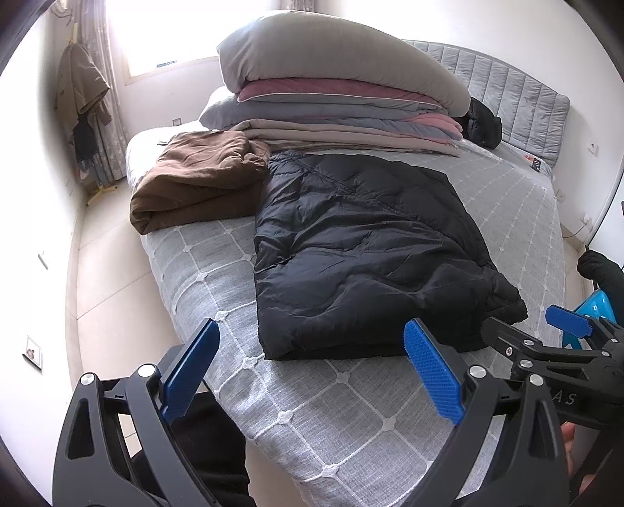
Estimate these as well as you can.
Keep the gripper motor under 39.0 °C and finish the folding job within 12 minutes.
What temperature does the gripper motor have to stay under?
The gripper motor has to stay under 39.0 °C.

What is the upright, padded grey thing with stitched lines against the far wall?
It is the bed's padded headboard.

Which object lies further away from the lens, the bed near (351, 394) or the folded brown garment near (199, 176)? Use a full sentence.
Of the two, the bed near (351, 394) and the folded brown garment near (199, 176), the farther is the folded brown garment.

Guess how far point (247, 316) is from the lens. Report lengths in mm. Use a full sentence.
The distance from the camera to point (247, 316) is 198 millimetres.

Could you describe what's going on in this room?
A bright bedroom with white walls holds a bed piled with folded bedding, a brown folded item and a flat black puffy item. Gripper jaws with blue pads reach in from the bottom of the view. Clothes hang on the left near a curtained window.

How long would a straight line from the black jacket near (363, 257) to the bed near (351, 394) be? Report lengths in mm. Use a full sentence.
The estimated distance from the bed near (351, 394) to the black jacket near (363, 257) is 113 millimetres.

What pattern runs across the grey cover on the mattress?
A diamond lattice of pale lines

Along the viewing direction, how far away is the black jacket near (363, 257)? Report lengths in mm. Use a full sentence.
The black jacket near (363, 257) is at a depth of 166 millimetres.

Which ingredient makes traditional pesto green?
Fresh basil

